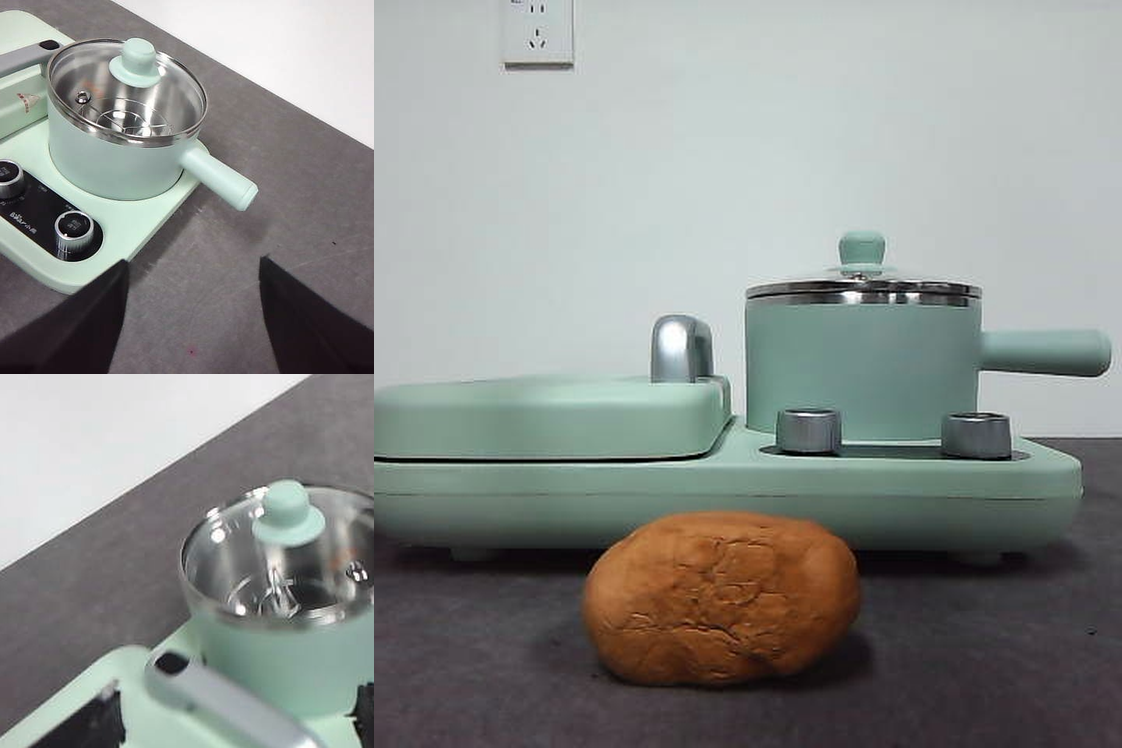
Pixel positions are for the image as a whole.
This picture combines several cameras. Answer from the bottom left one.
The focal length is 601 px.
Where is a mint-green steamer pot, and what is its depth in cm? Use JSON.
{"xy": [295, 631], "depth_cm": 35.6}
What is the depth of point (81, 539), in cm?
74.1
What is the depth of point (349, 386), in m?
0.983
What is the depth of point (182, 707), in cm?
38.2
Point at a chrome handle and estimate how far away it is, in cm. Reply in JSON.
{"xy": [244, 720], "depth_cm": 32.9}
